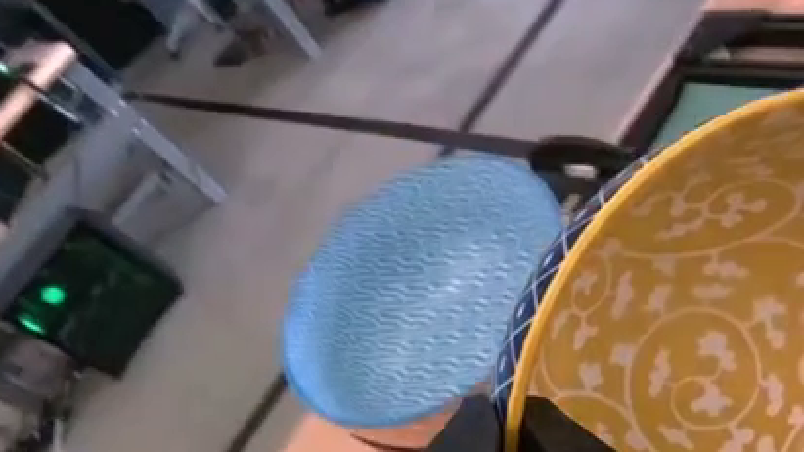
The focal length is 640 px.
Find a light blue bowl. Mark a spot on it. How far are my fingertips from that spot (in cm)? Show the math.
Where the fingertips would meet: pixel (508, 427), depth ~ 11.0 cm
Light blue bowl: pixel (419, 269), depth ~ 27.1 cm
Forward = object depth - fingertip depth = 27.1 - 11.0 = 16.1 cm
Right of the fingertips ~ -2.3 cm
Down from the fingertips ~ -3.9 cm
Distance = sqrt(forward**2 + right**2 + down**2) = sqrt(16.1**2 + (-2.3)**2 + (-3.9)**2) = 16.7 cm
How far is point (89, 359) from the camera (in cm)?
260.0
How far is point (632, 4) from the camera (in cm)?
215.1
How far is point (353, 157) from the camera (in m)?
2.609
